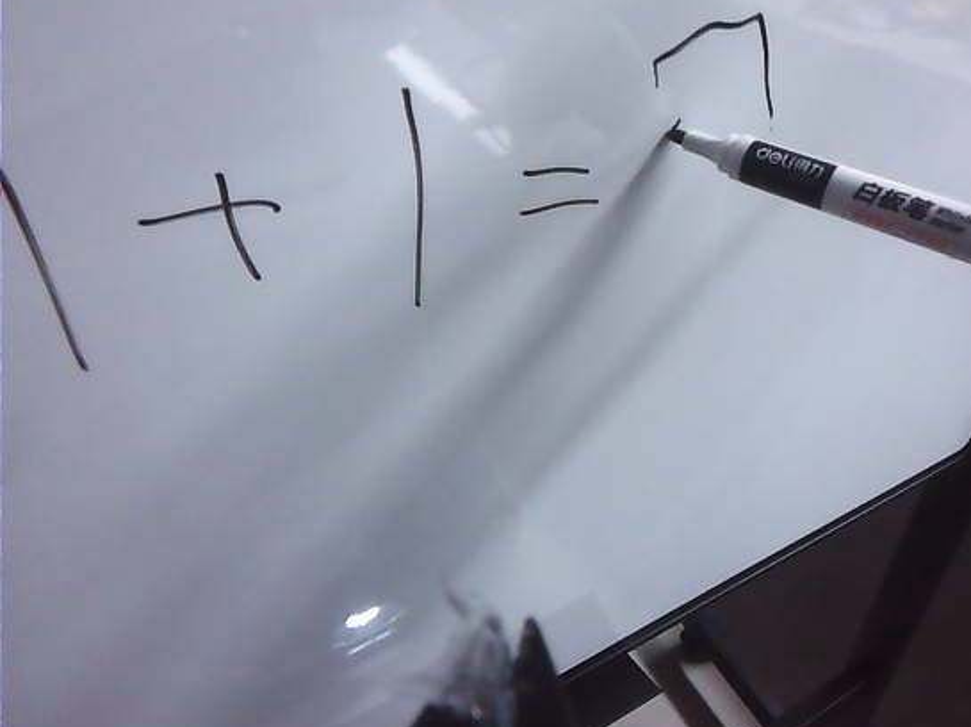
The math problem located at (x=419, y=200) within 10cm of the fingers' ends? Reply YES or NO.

NO

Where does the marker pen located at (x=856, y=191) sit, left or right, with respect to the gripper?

Right, that's it.

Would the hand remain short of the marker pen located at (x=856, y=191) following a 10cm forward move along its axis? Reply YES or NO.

YES

